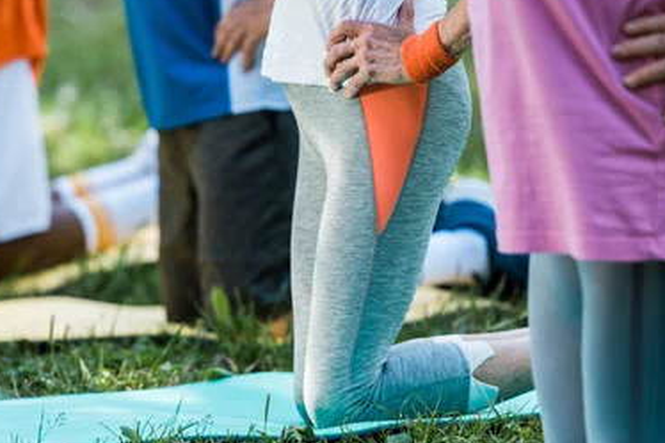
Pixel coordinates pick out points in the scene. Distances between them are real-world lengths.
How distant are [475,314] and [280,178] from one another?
618 millimetres

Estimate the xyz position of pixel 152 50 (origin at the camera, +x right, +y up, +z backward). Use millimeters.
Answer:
(-472, 446, -8080)

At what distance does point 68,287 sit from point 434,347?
3491 millimetres

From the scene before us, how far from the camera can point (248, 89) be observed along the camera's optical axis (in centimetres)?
794

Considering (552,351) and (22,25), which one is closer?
(552,351)

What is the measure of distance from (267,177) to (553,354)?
3.03 metres

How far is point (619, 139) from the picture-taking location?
4.52 meters

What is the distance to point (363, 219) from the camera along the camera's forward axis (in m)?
5.92

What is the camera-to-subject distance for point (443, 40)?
5.34 m

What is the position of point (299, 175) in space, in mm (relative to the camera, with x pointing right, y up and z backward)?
(-68, 95, -6352)

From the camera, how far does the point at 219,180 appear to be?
804 cm

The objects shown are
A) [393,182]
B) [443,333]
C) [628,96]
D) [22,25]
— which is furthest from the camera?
[22,25]

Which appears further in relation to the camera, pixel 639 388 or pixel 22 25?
pixel 22 25

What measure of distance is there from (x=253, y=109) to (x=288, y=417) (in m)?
1.67

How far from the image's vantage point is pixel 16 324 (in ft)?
26.4

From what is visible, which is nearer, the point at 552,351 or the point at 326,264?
the point at 552,351

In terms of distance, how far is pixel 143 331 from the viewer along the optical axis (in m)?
7.91

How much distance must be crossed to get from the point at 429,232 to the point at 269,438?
536 millimetres

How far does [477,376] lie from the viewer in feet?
21.0

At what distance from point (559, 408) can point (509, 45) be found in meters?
0.73

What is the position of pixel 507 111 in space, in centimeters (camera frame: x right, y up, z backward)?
(26, 17, -468)

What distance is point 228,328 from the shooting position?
25.2 feet

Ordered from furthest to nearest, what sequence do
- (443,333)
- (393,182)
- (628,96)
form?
(443,333)
(393,182)
(628,96)
